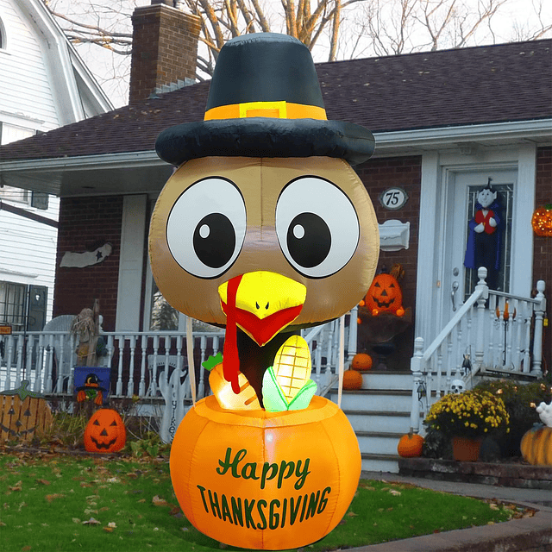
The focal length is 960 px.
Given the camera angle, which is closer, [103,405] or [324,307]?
[324,307]

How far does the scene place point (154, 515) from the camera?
6.13 m

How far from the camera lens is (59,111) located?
2241cm

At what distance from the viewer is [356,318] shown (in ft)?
32.8

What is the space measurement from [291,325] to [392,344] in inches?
228

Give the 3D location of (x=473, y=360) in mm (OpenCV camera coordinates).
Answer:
(1935, 822, 9383)

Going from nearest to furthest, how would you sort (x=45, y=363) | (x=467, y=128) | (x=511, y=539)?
(x=511, y=539)
(x=467, y=128)
(x=45, y=363)

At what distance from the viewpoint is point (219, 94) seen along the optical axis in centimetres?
487

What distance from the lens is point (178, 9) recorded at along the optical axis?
14.9 metres

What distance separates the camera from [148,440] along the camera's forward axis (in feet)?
31.4

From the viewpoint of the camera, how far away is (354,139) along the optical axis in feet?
15.5

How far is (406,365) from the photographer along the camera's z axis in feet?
34.7

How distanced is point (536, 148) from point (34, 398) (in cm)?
596

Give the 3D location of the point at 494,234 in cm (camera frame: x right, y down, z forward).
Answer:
(241, -46, 1057)

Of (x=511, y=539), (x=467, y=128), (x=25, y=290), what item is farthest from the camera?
(x=25, y=290)

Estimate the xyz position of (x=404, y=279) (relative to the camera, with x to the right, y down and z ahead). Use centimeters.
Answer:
(145, 3, 1078)

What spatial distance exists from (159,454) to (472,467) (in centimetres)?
300

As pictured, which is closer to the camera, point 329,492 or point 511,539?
point 329,492

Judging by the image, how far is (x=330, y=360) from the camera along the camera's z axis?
9930 millimetres

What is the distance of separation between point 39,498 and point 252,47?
3561 mm

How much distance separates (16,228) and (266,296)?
58.2 ft

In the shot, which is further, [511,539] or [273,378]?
[511,539]

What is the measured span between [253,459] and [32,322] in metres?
17.8
